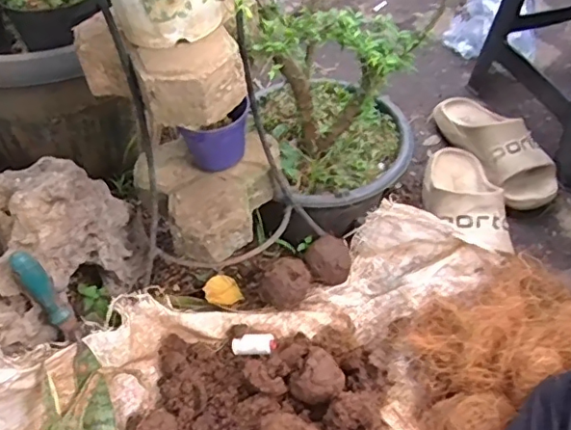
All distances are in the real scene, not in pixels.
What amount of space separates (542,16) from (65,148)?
3.018 feet

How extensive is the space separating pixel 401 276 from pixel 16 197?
494 mm

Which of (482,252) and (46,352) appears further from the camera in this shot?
(482,252)

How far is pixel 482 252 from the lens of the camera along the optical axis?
30.16 inches

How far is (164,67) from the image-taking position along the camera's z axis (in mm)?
537

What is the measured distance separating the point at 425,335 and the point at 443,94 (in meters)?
0.65

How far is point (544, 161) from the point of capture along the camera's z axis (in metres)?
0.92

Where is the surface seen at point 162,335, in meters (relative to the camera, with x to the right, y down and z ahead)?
(-0.162, 0.157, 0.725)

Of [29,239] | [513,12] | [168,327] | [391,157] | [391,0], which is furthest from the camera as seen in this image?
[391,0]

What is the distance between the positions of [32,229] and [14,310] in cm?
9.2

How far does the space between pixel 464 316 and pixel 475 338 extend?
33mm

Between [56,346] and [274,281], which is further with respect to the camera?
[274,281]

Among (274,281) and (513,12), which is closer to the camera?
(274,281)

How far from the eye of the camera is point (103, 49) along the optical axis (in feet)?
1.88

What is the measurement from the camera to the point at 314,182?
2.667 feet

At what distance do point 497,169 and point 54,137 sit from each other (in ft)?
2.26

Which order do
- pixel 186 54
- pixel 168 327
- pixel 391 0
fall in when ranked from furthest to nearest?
1. pixel 391 0
2. pixel 168 327
3. pixel 186 54

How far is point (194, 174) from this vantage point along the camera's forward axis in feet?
2.40

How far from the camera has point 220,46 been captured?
0.56 meters

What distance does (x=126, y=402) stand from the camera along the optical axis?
0.68 m

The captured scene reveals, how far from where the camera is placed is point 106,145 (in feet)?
2.76

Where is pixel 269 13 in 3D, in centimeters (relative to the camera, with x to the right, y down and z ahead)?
(-2.1, -25.5, 71.3)

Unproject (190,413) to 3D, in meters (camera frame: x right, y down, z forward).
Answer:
(-0.115, 0.238, 0.664)
